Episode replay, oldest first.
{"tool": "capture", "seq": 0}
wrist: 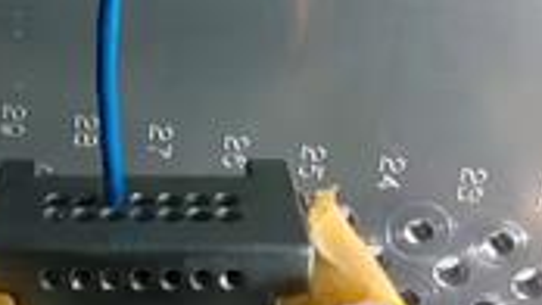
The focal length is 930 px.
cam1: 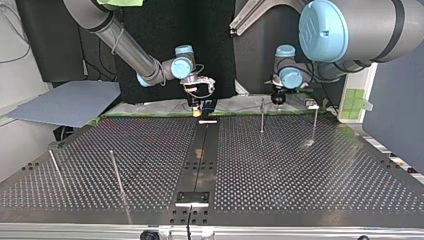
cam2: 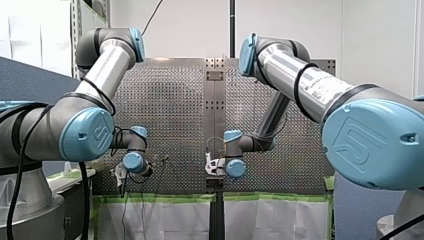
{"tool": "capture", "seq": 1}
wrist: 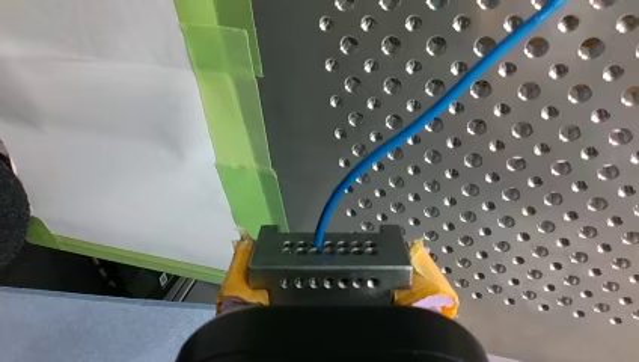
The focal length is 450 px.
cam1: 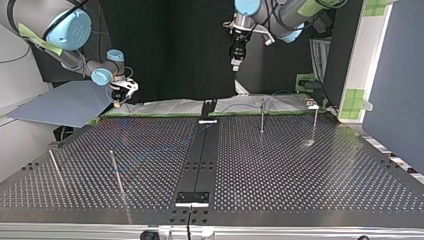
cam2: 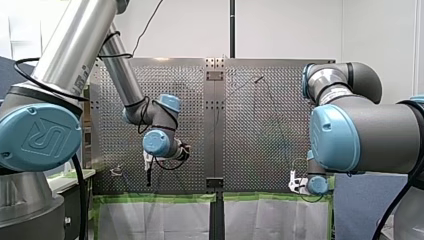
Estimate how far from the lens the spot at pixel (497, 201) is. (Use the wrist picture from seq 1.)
9.7 in.
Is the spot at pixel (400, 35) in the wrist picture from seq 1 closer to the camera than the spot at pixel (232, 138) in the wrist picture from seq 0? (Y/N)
Y.
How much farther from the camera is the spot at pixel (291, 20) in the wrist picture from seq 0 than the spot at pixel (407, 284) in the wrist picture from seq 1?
4.7 in.
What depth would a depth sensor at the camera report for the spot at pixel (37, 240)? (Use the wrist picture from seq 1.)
19.2 in.
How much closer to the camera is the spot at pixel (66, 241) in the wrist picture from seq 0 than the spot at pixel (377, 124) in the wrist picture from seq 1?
5.0 in.
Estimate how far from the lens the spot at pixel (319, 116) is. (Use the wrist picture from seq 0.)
9.6 in.
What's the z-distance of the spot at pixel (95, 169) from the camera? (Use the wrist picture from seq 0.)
9.8 in.
